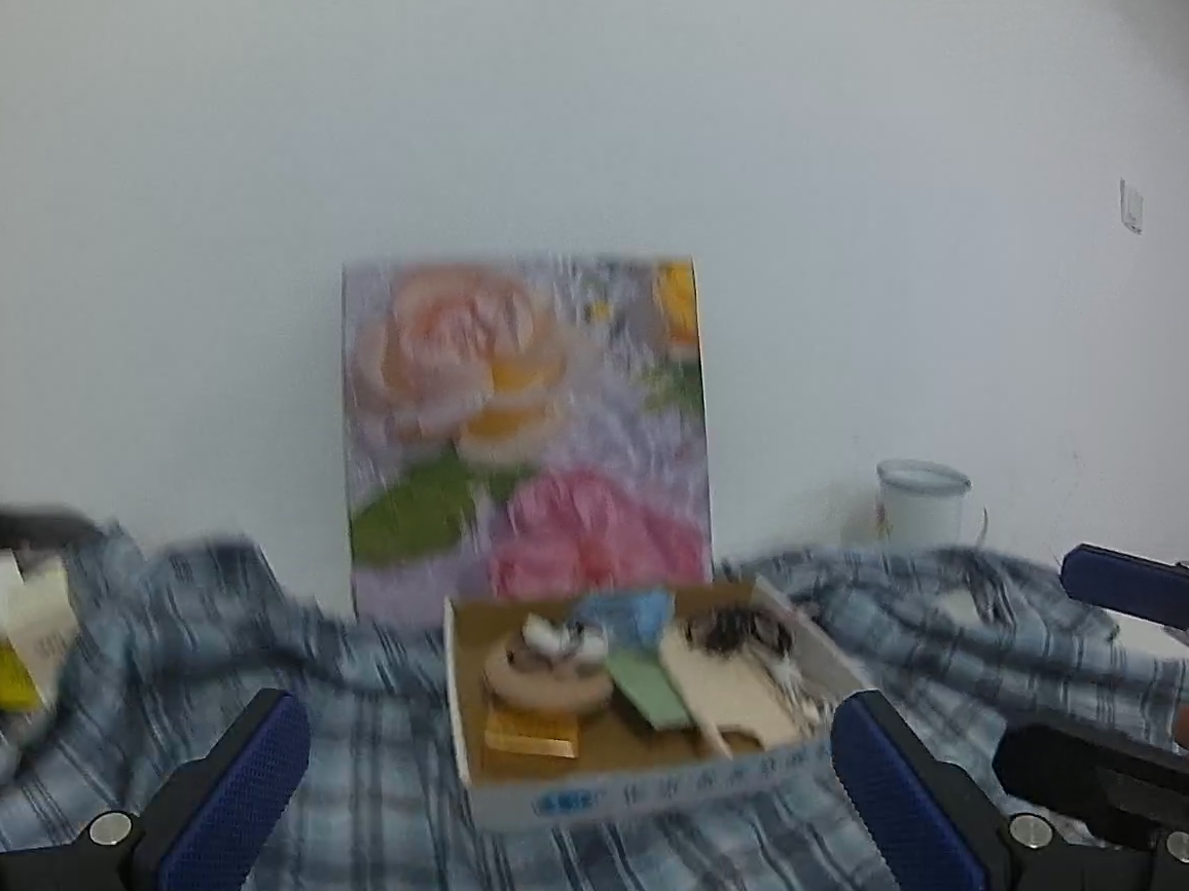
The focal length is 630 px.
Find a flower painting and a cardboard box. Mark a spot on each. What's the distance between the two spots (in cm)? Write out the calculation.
Flower painting: at (523, 409), depth ≈ 50.1 cm
Cardboard box: at (529, 794), depth ≈ 27.4 cm
Difference across the image ≈ 21.5 cm
Depth difference = 50.1 - 27.4 = 22.7 cm
Distance = √(difference across the image² + depth difference²) = √(21.5² + 22.7²) = 31.3 cm
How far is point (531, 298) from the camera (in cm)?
50.2
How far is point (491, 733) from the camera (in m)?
0.324
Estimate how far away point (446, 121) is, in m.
0.484
